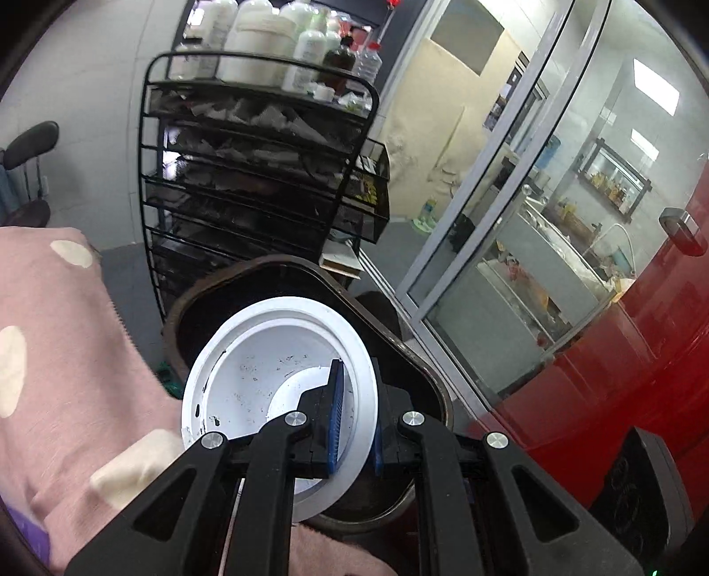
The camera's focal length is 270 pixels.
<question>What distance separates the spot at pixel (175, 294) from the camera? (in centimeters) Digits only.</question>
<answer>66.4</answer>
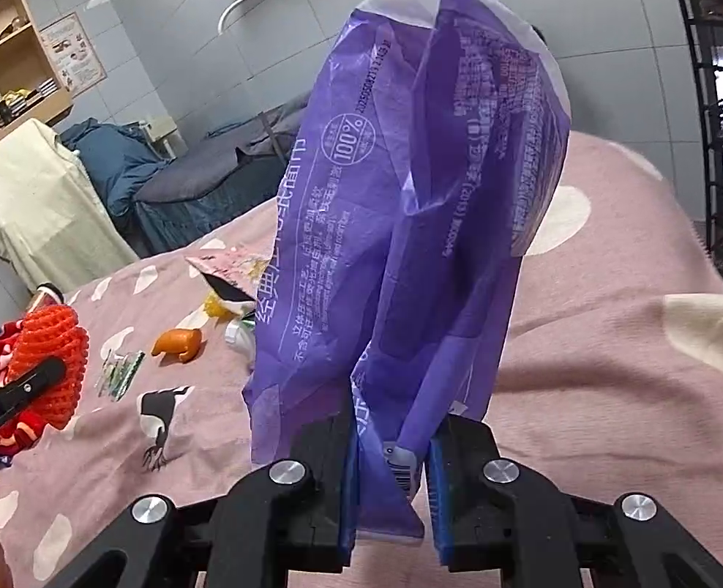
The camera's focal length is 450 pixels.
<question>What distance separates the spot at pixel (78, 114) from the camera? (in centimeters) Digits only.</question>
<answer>239.1</answer>
